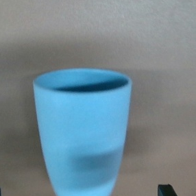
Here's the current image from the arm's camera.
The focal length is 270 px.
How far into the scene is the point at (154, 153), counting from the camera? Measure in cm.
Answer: 26.6
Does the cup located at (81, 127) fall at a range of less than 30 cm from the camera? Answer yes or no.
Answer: Yes.
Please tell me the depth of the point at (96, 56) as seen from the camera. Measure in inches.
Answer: 9.6
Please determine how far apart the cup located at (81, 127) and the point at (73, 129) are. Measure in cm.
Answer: 0.6
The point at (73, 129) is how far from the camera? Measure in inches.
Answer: 7.5
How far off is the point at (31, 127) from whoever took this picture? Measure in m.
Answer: 0.258
